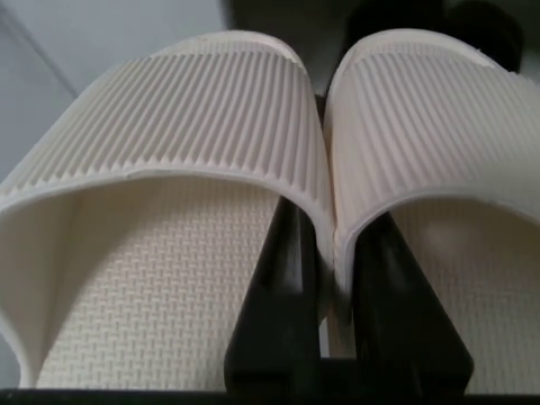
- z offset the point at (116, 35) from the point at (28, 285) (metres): 0.25
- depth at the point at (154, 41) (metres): 0.35
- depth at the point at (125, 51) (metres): 0.38
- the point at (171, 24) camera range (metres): 0.32
